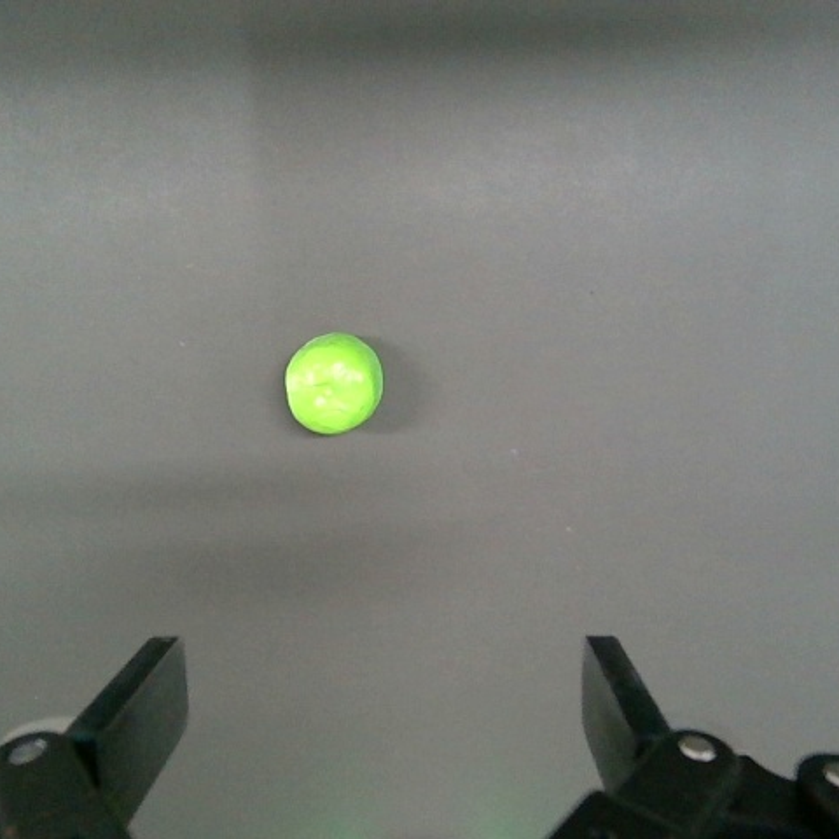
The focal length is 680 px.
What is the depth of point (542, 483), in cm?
58.3
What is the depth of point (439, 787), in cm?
64.7
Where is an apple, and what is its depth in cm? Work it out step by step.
Position in the image: (332, 383)
Endpoints: (333, 332), (333, 434)
Size in pixels = 434 - 332 = 102 px
Physical size ≈ 7.7 cm
Depth = focal length * physical size / size in pixels = 680 * 7.7 / 102 = 51.3 cm
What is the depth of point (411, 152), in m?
0.526
